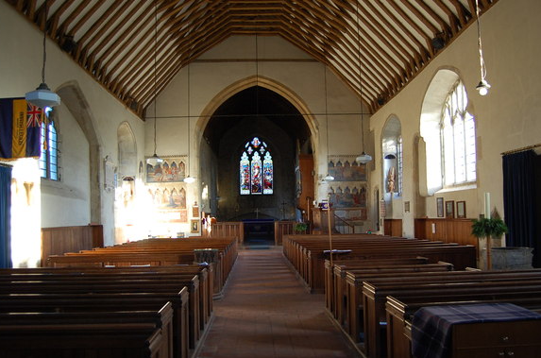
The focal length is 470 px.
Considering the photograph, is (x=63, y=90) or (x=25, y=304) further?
(x=63, y=90)

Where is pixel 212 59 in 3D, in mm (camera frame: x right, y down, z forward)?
(-2327, -4847, 19060)

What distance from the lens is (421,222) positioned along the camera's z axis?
13794 mm

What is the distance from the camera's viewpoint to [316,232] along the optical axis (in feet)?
57.2

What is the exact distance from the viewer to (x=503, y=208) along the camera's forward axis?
900cm

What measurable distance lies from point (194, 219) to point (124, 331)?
1608cm

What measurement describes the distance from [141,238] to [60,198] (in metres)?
6.11

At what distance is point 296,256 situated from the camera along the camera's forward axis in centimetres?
1035

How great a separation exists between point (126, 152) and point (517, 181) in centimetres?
1342

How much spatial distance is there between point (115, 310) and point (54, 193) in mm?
9026

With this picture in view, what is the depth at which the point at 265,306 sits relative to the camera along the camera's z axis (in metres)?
6.95

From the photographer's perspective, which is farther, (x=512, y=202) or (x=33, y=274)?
(x=512, y=202)

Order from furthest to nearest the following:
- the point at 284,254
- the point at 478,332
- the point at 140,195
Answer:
1. the point at 140,195
2. the point at 284,254
3. the point at 478,332

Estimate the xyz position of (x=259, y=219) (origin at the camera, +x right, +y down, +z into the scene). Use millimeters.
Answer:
(-660, 2371, 27558)

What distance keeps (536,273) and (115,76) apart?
1285cm

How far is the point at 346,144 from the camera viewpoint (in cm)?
1911

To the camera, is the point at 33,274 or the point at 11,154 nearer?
the point at 33,274

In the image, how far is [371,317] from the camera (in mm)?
4054

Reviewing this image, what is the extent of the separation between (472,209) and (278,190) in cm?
1919

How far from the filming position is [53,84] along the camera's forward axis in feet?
34.9

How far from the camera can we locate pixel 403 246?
8765mm

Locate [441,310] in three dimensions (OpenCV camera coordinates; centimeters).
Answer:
(100, 77, 277)

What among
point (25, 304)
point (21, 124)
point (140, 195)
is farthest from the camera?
point (140, 195)
